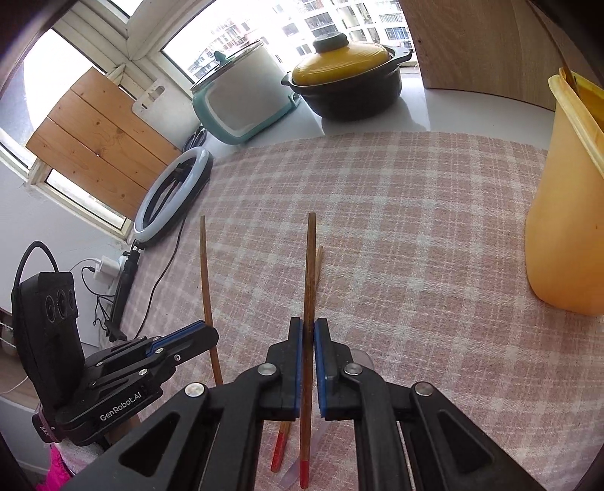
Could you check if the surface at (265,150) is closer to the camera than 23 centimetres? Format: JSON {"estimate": false}
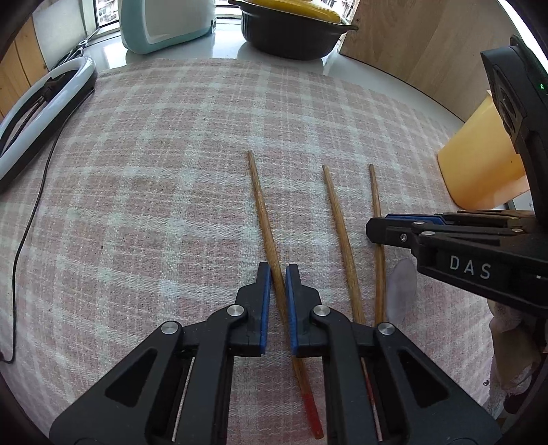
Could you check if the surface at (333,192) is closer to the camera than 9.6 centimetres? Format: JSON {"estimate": false}
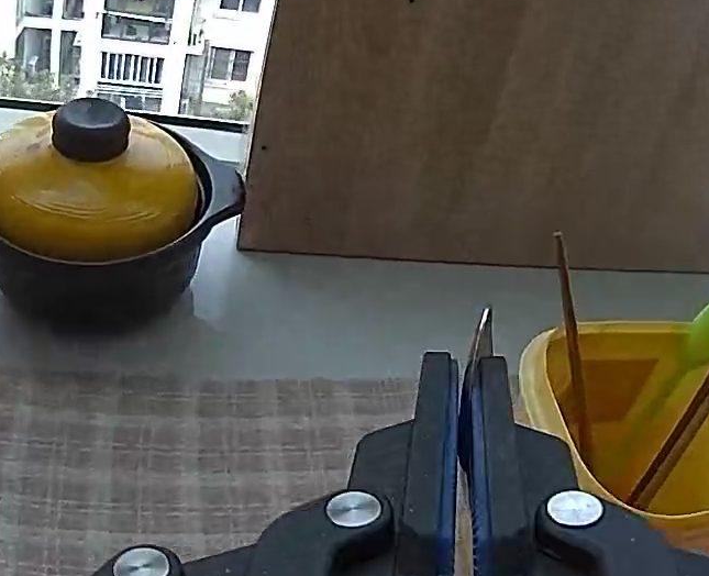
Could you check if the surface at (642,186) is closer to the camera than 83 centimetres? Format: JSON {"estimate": true}
